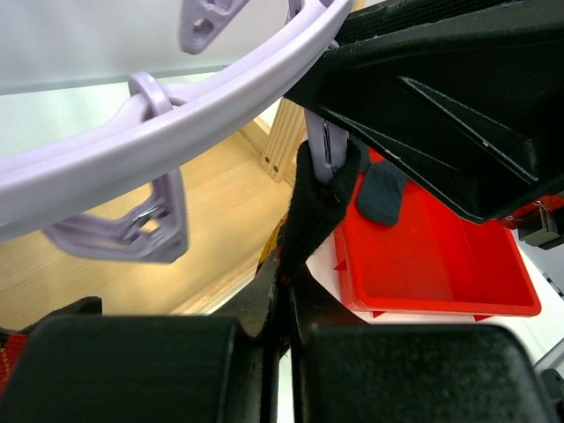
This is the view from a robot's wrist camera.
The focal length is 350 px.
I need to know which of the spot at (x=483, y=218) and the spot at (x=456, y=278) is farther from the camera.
spot at (x=456, y=278)
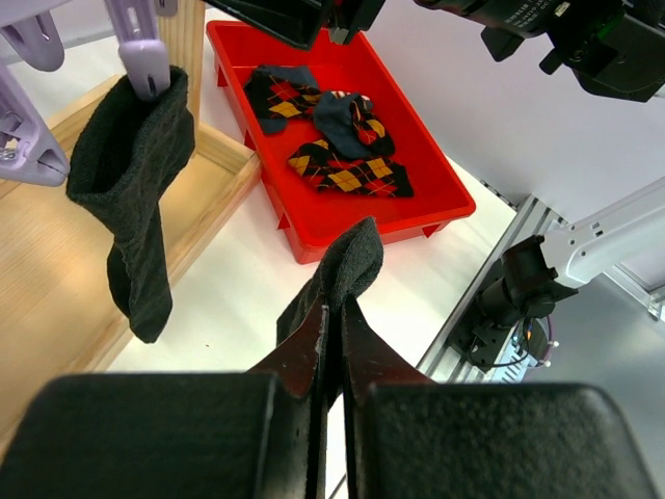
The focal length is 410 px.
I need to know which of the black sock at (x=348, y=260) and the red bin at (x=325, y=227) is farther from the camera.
red bin
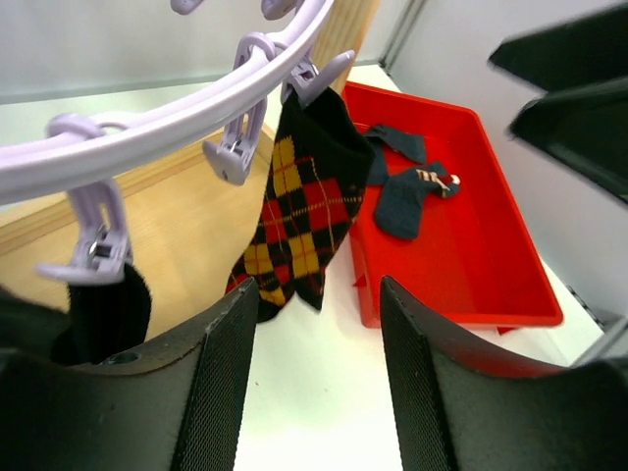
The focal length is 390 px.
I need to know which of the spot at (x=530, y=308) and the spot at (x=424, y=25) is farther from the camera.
spot at (x=424, y=25)
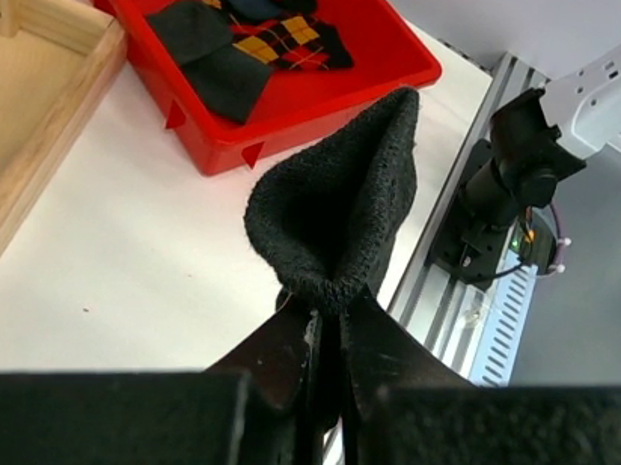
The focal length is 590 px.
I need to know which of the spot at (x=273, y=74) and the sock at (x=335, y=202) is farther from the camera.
spot at (x=273, y=74)
